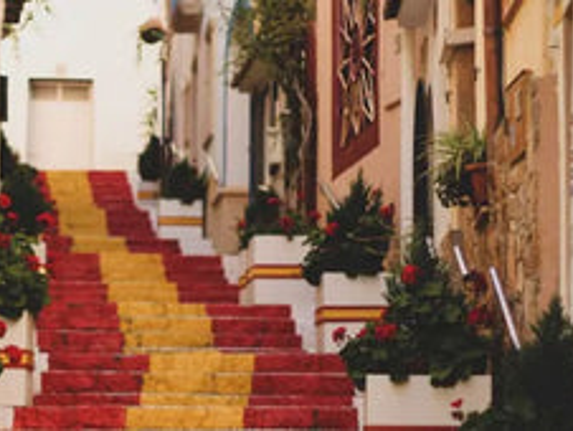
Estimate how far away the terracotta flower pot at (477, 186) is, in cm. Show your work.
Edge pixels: (476, 162), (483, 204)
Actual size ≈ 23.3 cm
Size in pixels = √((483 − 476)² + (204 − 162)²) = 43 px
Focal length ≈ 2150 px
Depth = focal length × actual size ÷ size in pixels = 2150 × 23.3 ÷ 43 = 1165.0 cm
